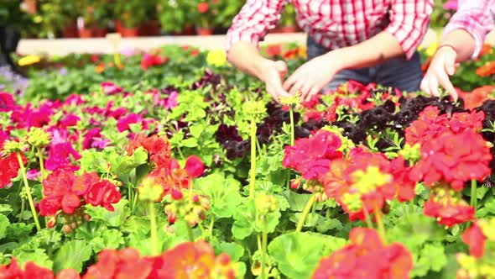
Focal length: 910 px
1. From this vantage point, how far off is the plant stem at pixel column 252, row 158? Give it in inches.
53.0 inches
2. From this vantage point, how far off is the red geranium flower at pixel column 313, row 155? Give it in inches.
49.1 inches
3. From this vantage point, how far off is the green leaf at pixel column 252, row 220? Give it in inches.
50.3 inches
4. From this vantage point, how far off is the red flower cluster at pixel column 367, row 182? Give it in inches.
40.8 inches
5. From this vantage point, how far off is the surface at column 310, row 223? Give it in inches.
53.9 inches
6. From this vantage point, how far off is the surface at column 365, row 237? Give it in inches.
39.8 inches
